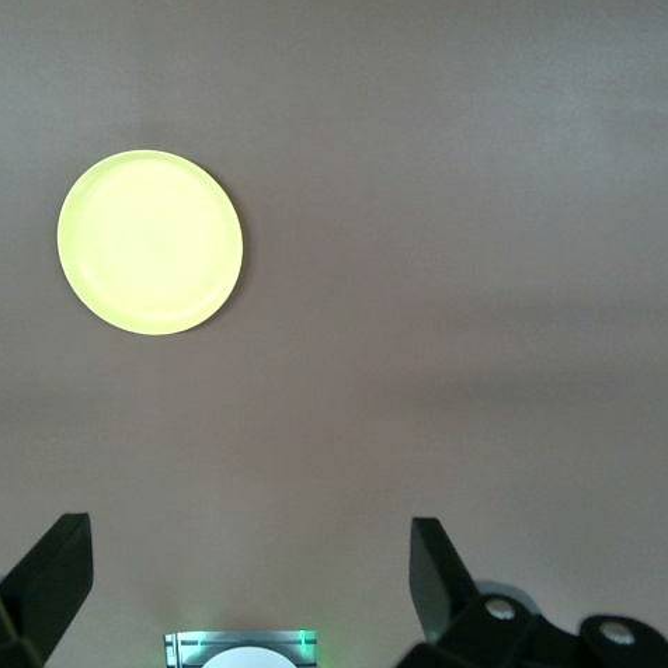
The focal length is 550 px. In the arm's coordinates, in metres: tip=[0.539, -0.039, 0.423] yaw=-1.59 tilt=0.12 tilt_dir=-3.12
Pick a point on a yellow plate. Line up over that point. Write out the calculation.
Yellow plate: at (150, 243)
Where the gripper would land: (275, 294)
Offset right in the image ~ -0.128 m
Offset up in the image ~ 0.056 m
Image right, in the arm's axes = (cos(yaw), sin(yaw)) = (cos(-1.59), sin(-1.59)) = (-0.019, -1.000)
Image up, in the arm's axes = (-sin(yaw), cos(yaw)) = (1.000, -0.019)
Move = offset right * image right + offset up * image up = -0.128 * (-0.019, -1.000) + 0.056 * (1.000, -0.019) = (0.058, 0.127) m
New position = tip + move = (0.539, -0.039) + (0.058, 0.127) = (0.597, 0.088) m
Distance to move = sqrt(0.058**2 + 0.127**2) = 0.140 m
Lined up to begin with (within 0.02 m)? 0.140 >= 0.02, so no
